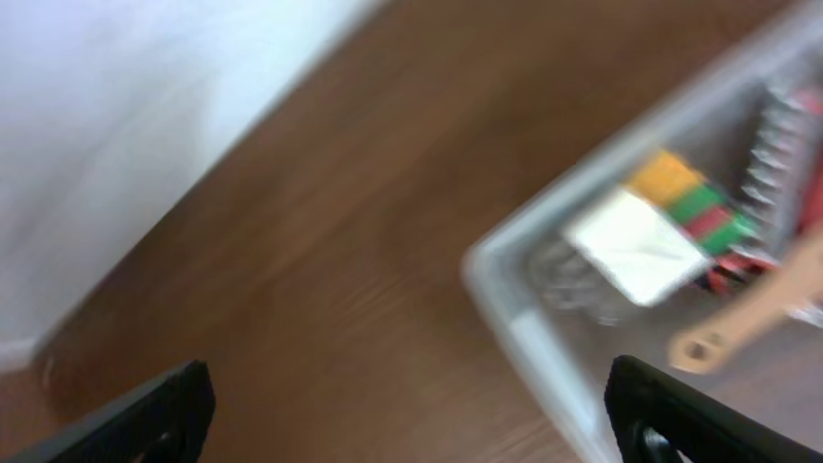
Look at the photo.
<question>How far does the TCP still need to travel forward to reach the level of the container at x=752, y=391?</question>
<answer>13.8 centimetres.</answer>
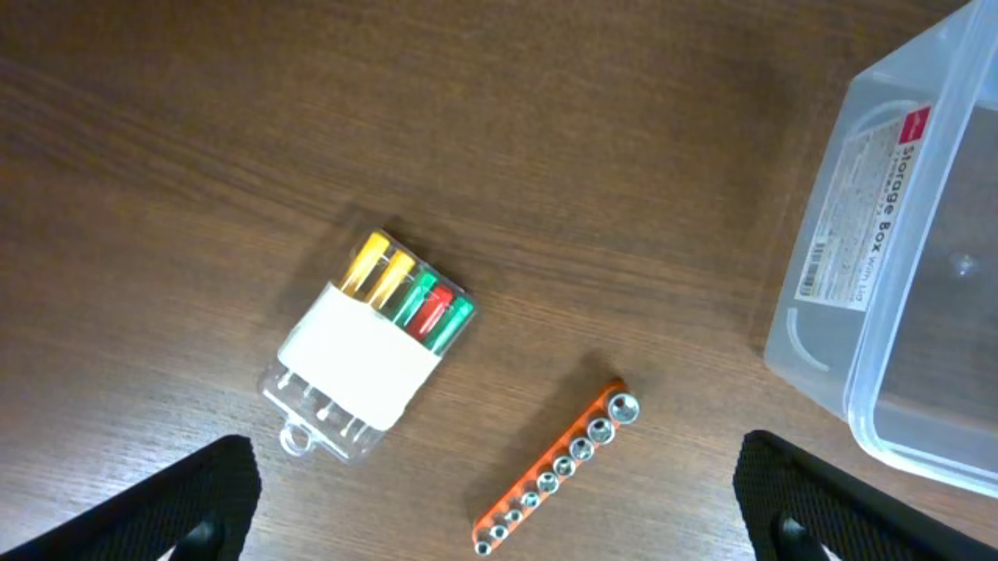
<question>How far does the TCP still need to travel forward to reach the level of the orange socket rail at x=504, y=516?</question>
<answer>11.9 centimetres.</answer>
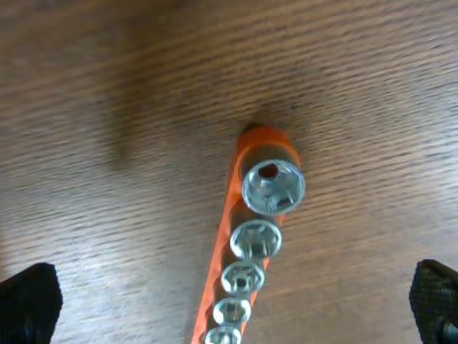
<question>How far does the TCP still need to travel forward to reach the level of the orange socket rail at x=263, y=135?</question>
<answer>2.4 centimetres.</answer>
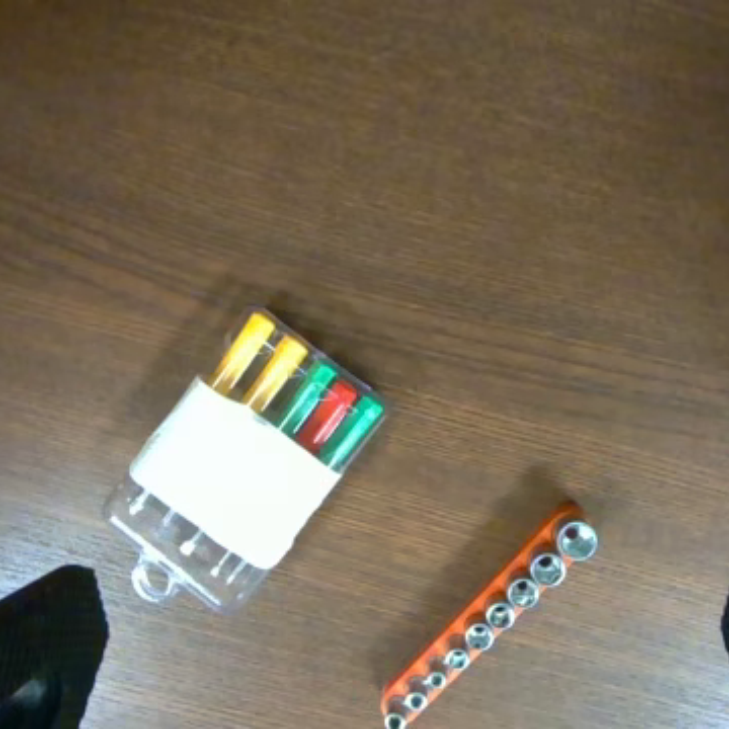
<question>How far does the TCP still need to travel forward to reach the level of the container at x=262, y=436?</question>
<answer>14.8 centimetres.</answer>
